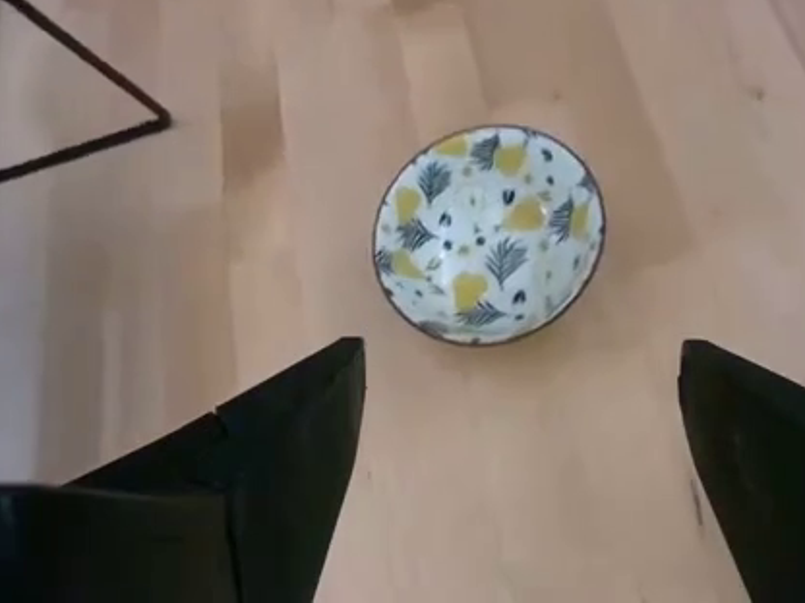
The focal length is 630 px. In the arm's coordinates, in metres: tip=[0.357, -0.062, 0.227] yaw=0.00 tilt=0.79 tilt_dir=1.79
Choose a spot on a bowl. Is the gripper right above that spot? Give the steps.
Bowl: pixel (490, 234)
Spot straight below the gripper: (587, 481)
Error right in the image ≈ -0.044 m
Error up in the image ≈ 0.137 m
Image right, in the arm's axes = (cos(yaw), sin(yaw)) = (cos(0.00), sin(0.00)) = (1.000, 0.000)
Image up, in the arm's axes = (-sin(yaw), cos(yaw)) = (0.000, 1.000)
Move = error right × image right + error up × image up = -0.044 × (1.000, 0.000) + 0.137 × (0.000, 1.000) = (-0.044, 0.137) m
New position = tip + move = (0.357, -0.062) + (-0.044, 0.137) = (0.313, 0.075) m
Distance to move = √((-0.044)² + 0.137²) = 0.144 m
Lined up (within 0.02 m)? 0.144 ≥ 0.02, so no
